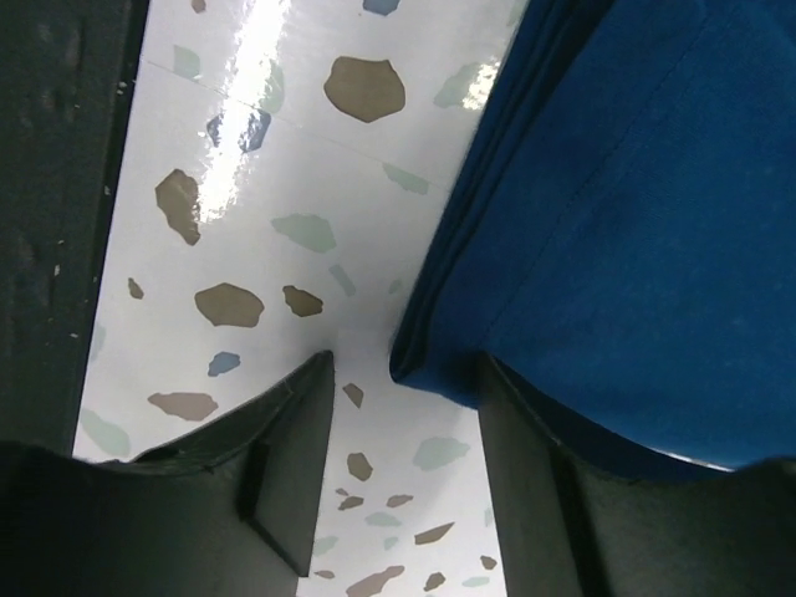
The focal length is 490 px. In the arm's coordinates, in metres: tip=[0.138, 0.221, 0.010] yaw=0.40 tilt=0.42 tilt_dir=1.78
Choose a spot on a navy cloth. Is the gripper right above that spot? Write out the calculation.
Navy cloth: at (612, 254)
Going straight down, the gripper lands at: (403, 364)
Offset right in the picture ≈ 0.060 m
Offset up in the picture ≈ 0.033 m
Picture right, in the arm's axes = (cos(yaw), sin(yaw)) = (cos(0.40), sin(0.40)) = (0.921, 0.389)
Picture up, in the arm's axes = (-sin(yaw), cos(yaw)) = (-0.389, 0.921)
Move = offset right × picture right + offset up × picture up = 0.060 × (0.921, 0.389) + 0.033 × (-0.389, 0.921) = (0.042, 0.054) m
Target = tip + move = (0.138, 0.221) + (0.042, 0.054) = (0.180, 0.275) m
Length of the move = √(0.042² + 0.054²) = 0.068 m
Lined up (within 0.02 m)? 0.068 ≥ 0.02, so no
